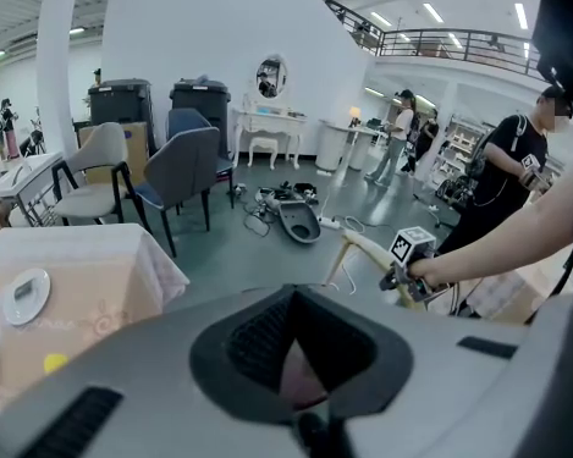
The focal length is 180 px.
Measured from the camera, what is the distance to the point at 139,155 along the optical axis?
131.8 centimetres

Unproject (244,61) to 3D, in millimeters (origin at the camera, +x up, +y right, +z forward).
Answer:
(2095, -562, 1733)

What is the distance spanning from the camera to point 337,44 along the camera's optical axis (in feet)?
6.220

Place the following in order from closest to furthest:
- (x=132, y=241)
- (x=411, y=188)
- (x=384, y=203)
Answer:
1. (x=132, y=241)
2. (x=384, y=203)
3. (x=411, y=188)

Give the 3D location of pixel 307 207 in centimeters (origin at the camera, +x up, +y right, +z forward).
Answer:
(20.0, 19.0, 167.7)

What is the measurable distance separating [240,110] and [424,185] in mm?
3747

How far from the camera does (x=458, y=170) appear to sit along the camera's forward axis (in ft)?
8.642

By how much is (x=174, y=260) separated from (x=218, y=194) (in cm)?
85.2

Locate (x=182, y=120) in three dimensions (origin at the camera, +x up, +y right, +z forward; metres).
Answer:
(0.819, -0.829, 1.177)

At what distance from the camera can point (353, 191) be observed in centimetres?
243.3

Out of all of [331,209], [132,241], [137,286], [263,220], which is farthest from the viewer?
[331,209]

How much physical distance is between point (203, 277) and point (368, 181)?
2.816 metres

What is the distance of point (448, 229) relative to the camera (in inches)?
79.83

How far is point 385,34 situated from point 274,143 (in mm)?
4921

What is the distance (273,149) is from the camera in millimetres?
2342

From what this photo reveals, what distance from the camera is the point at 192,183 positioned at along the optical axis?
923mm

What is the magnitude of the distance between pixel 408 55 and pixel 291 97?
3.403 metres

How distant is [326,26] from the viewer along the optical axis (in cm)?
166.5

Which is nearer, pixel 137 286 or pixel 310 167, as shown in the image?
pixel 137 286

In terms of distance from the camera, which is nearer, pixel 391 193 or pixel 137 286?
pixel 137 286

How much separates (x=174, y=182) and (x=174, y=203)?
0.408ft

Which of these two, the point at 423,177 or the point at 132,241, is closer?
the point at 132,241

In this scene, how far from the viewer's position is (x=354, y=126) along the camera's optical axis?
2805 mm
